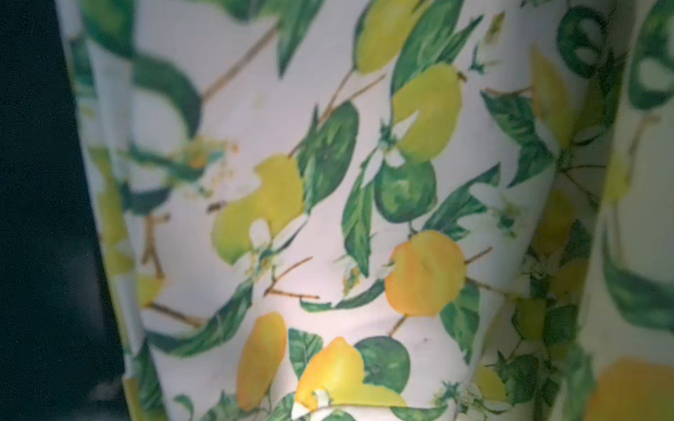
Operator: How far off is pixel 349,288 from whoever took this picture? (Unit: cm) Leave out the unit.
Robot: 9.5
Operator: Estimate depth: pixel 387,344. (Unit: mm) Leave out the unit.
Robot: 108
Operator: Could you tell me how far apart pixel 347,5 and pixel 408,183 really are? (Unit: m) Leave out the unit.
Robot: 0.043
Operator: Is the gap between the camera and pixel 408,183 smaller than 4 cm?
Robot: no
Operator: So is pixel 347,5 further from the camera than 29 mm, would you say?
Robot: yes
